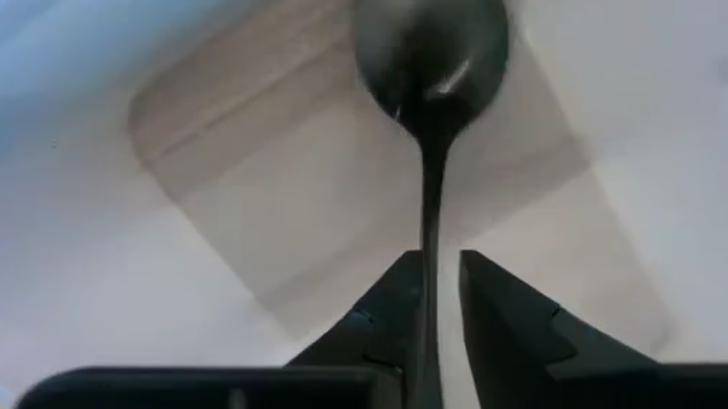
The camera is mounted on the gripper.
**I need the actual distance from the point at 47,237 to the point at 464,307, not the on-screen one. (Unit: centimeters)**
Around 11.3 centimeters

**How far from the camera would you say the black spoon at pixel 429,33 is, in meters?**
Around 0.113 meters

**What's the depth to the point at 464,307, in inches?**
Around 3.9 inches

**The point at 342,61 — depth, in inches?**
Around 4.8 inches

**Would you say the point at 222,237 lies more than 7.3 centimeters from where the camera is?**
Yes

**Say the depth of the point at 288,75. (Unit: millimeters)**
Around 122 millimeters

